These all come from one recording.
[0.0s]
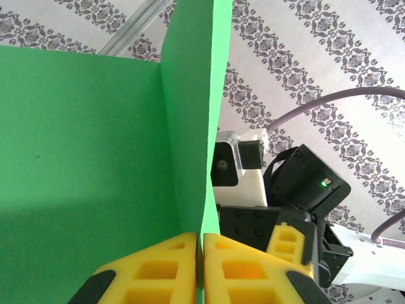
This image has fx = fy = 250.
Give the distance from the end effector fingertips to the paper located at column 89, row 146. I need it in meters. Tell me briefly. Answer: About 0.087m straight-line.
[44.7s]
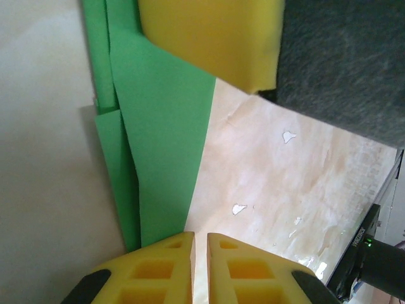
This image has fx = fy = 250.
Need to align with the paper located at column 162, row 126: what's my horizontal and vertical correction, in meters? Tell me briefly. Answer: You'd go 0.012m left and 0.046m up.
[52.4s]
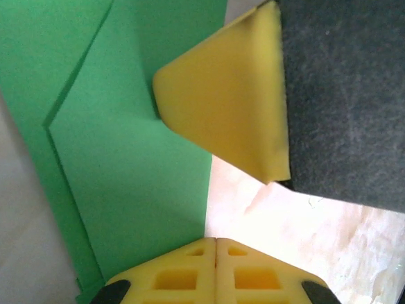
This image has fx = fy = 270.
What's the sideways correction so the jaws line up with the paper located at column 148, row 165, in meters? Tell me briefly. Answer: From here, 0.019m left.
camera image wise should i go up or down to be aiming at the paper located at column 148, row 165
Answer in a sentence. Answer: Go up to aim at the paper located at column 148, row 165.
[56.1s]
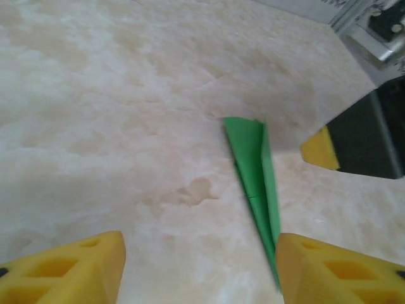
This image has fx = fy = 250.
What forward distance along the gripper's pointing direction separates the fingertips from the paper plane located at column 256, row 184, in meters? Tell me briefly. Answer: 0.167m in the pointing direction.
